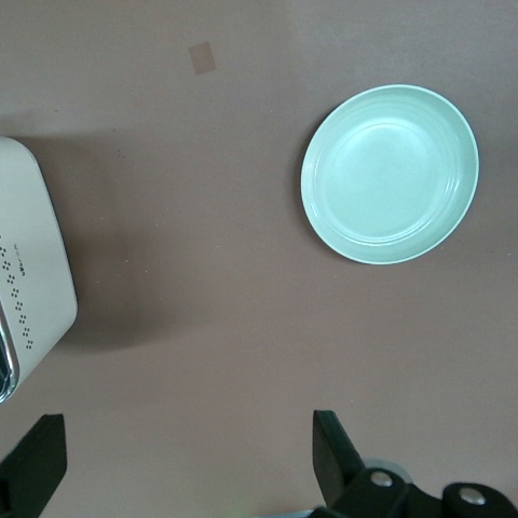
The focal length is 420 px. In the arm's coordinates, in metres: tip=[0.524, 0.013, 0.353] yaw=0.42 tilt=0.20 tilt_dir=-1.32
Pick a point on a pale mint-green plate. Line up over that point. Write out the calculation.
Pale mint-green plate: pixel (391, 173)
Going straight down, the gripper lands at: (219, 231)
Gap right in the picture ≈ 0.201 m
Gap up in the picture ≈ 0.067 m
Picture right, in the arm's axes = (cos(yaw), sin(yaw)) = (cos(0.42), sin(0.42)) = (0.913, 0.408)
Picture up, in the arm's axes = (-sin(yaw), cos(yaw)) = (-0.408, 0.913)
Move = gap right × picture right + gap up × picture up = 0.201 × (0.913, 0.408) + 0.067 × (-0.408, 0.913) = (0.156, 0.143) m
Goal = tip + move = (0.524, 0.013) + (0.156, 0.143) = (0.680, 0.156) m
Distance to move = √(0.156² + 0.143²) = 0.212 m
Lined up before moving (within 0.02 m)? 0.212 ≥ 0.02, so no
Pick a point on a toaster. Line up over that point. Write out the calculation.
Toaster: pixel (26, 270)
Going straight down, the gripper lands at: (219, 231)
Gap right in the picture ≈ -0.185 m
Gap up in the picture ≈ -0.012 m
Picture right, in the arm's axes = (cos(yaw), sin(yaw)) = (cos(0.42), sin(0.42)) = (0.913, 0.408)
Picture up, in the arm's axes = (-sin(yaw), cos(yaw)) = (-0.408, 0.913)
Move = gap right × picture right + gap up × picture up = -0.185 × (0.913, 0.408) + (-0.012) × (-0.408, 0.913) = (-0.164, -0.086) m
Goal = tip + move = (0.524, 0.013) + (-0.164, -0.086) = (0.360, -0.073) m
Distance to move = √((-0.164)² + (-0.086)²) = 0.185 m
Lined up before moving (within 0.02 m)? 0.185 ≥ 0.02, so no
